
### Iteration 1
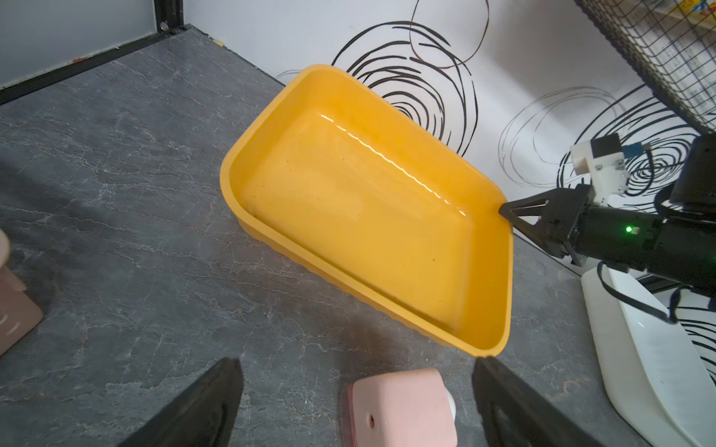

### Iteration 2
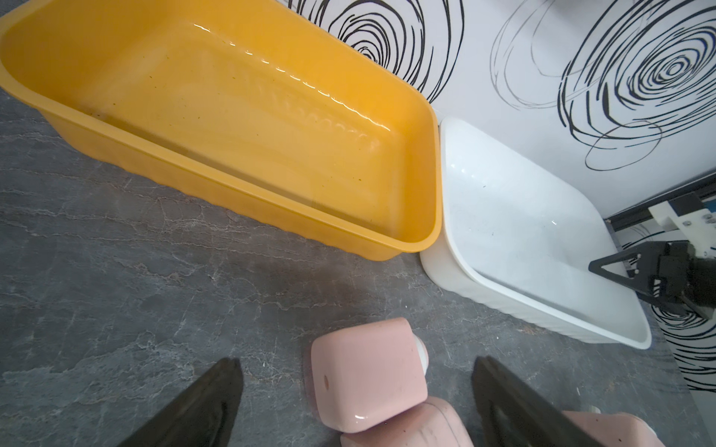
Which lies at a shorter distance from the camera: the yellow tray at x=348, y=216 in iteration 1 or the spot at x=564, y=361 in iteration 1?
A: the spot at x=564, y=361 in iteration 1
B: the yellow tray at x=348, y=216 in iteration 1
B

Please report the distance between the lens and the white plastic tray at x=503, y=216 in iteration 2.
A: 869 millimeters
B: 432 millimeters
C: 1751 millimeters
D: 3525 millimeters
B

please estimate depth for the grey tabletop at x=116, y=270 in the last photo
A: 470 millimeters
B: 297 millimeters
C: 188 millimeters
C

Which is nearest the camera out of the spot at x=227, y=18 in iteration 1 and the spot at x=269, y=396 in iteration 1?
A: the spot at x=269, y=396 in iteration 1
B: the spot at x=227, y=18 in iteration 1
A

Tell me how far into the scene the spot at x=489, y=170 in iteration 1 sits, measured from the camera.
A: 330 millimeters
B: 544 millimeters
B

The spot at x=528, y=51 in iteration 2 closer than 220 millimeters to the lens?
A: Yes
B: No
B

